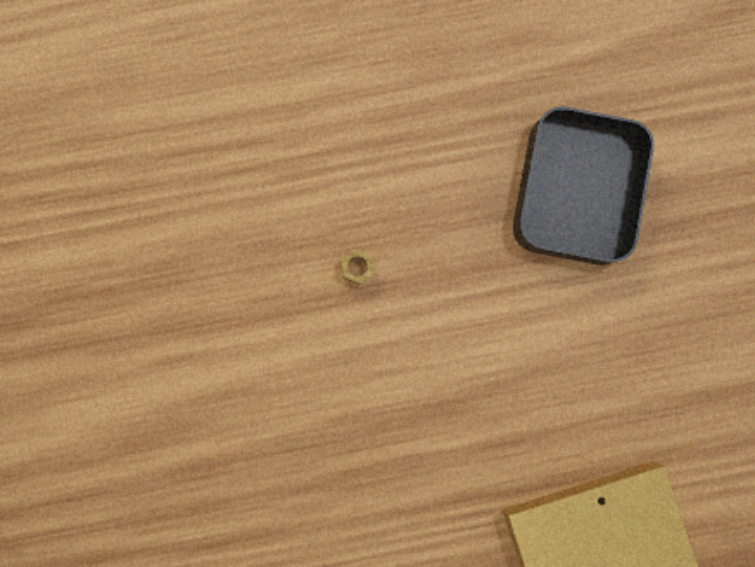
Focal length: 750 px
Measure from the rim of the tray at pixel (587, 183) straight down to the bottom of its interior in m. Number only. 0.02
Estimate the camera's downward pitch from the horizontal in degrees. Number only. 85
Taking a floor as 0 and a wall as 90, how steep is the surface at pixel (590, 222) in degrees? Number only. 0
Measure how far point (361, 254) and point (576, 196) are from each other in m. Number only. 0.14
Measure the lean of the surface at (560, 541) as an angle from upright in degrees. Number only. 90
